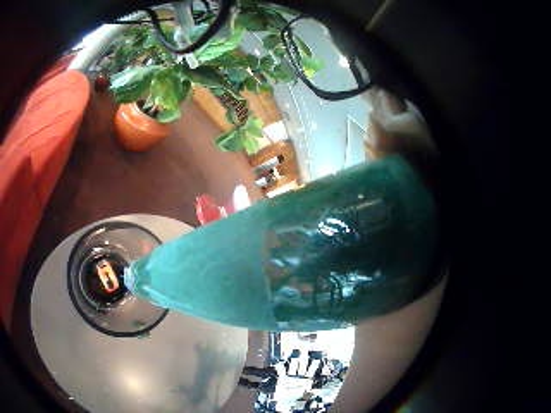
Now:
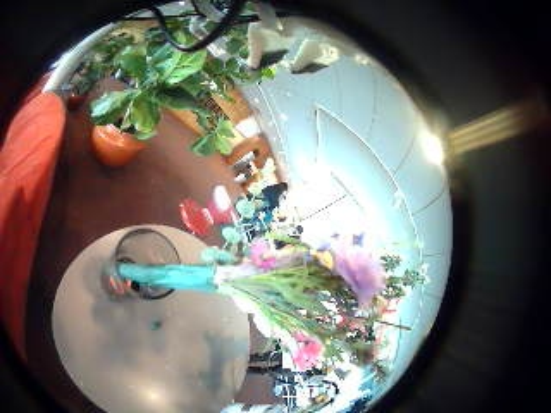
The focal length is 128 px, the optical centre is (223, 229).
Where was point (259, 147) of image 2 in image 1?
[284, 153]
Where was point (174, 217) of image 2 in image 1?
[188, 211]
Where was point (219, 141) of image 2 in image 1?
[246, 139]
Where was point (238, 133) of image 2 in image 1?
[265, 136]
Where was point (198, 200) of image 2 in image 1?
[216, 197]
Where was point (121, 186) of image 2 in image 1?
[139, 172]
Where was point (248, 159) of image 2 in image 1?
[272, 164]
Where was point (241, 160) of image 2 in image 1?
[265, 164]
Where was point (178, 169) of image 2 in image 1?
[200, 163]
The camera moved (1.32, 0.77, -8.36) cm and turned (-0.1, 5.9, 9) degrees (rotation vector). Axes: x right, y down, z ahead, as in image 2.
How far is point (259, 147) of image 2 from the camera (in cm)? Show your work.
In image 1: (284, 153)
Lens distortion: too large to triangulate
Estimated depth ~ 546.4 cm
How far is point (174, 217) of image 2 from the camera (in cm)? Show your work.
In image 1: (188, 211)
Lens distortion: small
Without the rotation = (188, 211) rotated by (0.1, -5.9, -9) degrees = (171, 217)
Disparity in x = 171 - 174 = -3 px, too small to triangulate
Estimated depth ~ 166.3 cm
